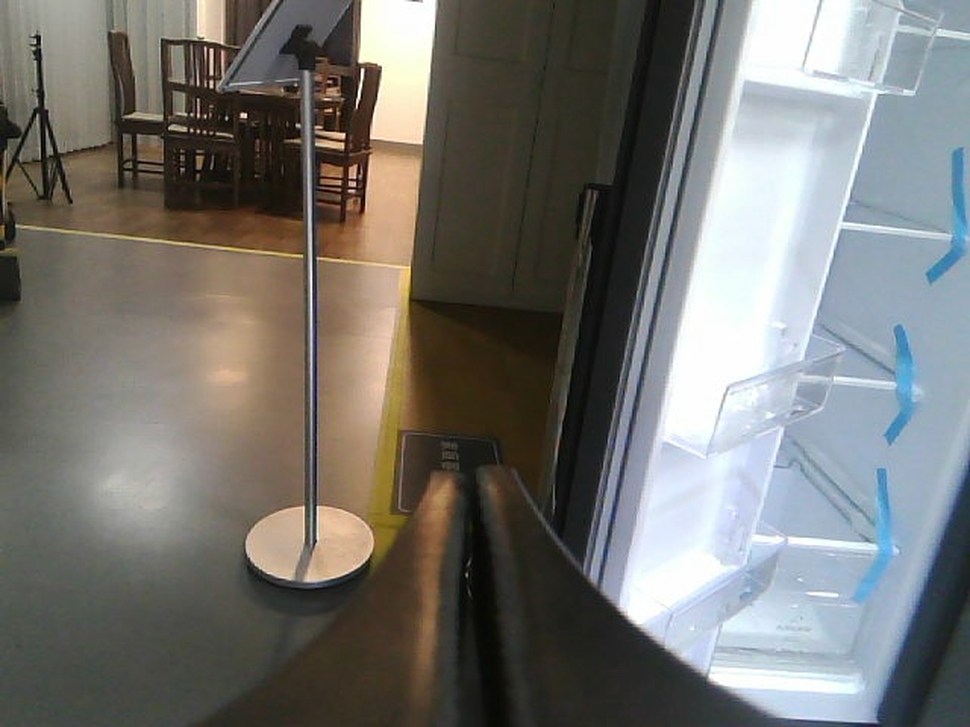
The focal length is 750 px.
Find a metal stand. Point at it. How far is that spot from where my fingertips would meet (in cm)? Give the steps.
Where the fingertips would meet: pixel (469, 519), depth ≈ 12.0 cm
Metal stand: pixel (311, 546), depth ≈ 162.2 cm
Forward = object depth − fingertip depth = 162.2 − 12.0 = 150.2 cm
Right of the fingertips ≈ -33.9 cm
Down from the fingertips ≈ 43.1 cm
Straight-line distance = √(forward² + right² + down²) = √(150.2² + (-33.9)² + 43.1²) = 159.9 cm
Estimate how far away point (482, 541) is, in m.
0.096
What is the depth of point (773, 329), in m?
0.950
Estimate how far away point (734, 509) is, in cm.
104.4
